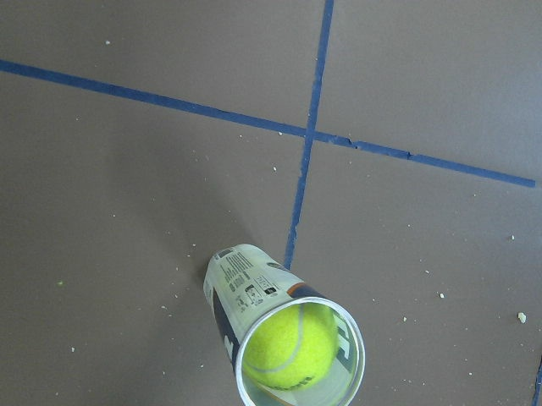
Operator: Please tell me the depth of the spot at pixel (13, 208) as seen from the camera. (in centimetres) Just the number.
Robot: 36.5
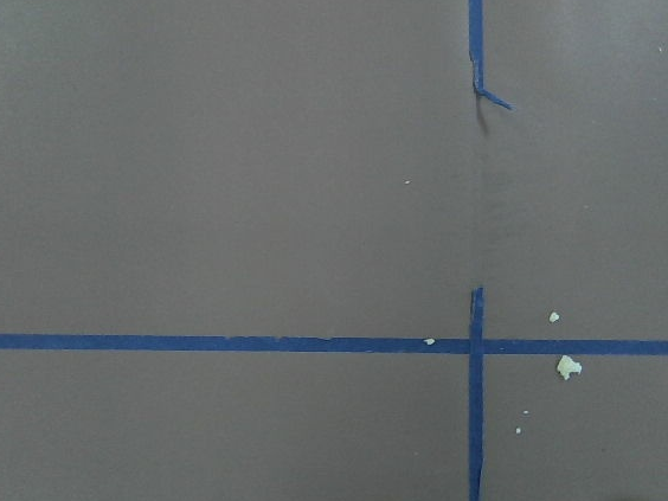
Operator: Please tell me the depth of the spot at pixel (424, 25) as seen from the camera. (in centimetres) Just the number.
Robot: 39.4
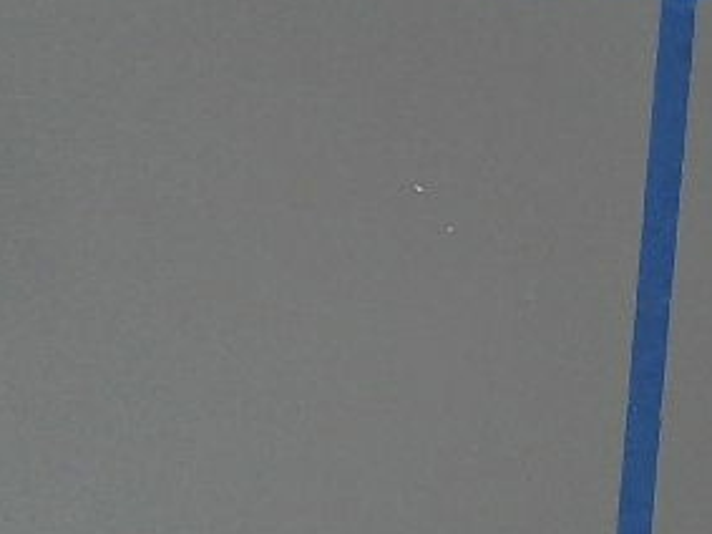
Operator: Please tell me the depth of the spot at pixel (262, 232) as seen from the camera. (in centimetres) Just the number.
Robot: 33.2
